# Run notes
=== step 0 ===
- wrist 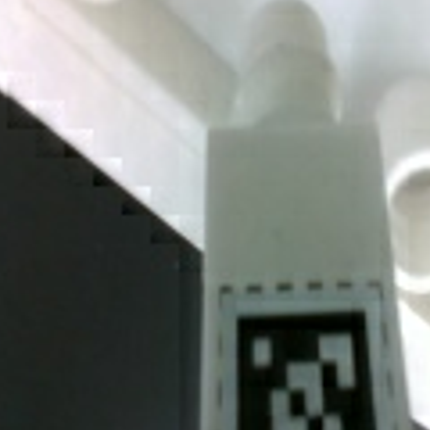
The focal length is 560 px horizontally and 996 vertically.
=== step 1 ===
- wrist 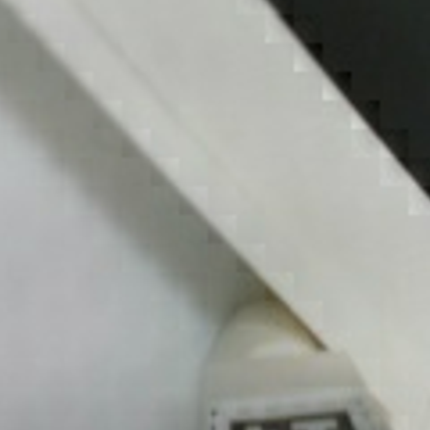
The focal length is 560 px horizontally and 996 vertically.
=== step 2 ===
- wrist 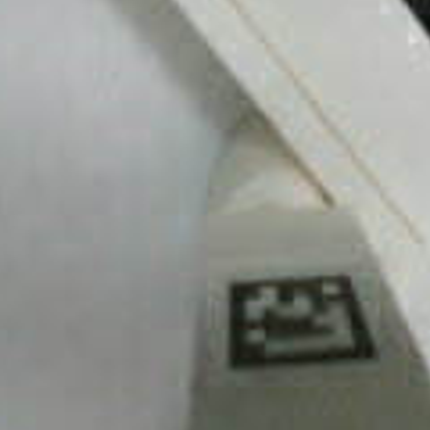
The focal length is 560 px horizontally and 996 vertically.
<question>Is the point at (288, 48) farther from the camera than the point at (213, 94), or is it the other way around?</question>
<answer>The point at (213, 94).</answer>
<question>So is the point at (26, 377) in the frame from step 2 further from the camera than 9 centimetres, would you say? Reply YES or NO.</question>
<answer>YES.</answer>
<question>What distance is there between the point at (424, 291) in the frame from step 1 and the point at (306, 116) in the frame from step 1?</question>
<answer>Roughly 3.5 centimetres.</answer>
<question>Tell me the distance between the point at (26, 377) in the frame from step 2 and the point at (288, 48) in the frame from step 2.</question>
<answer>Roughly 9.9 centimetres.</answer>
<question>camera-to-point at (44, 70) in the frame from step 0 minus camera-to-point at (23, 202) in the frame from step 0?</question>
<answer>Roughly -5.7 centimetres.</answer>
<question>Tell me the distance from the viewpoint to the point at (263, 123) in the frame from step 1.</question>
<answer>Roughly 11.8 centimetres.</answer>
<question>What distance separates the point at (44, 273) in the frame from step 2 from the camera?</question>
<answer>Roughly 16.5 centimetres.</answer>
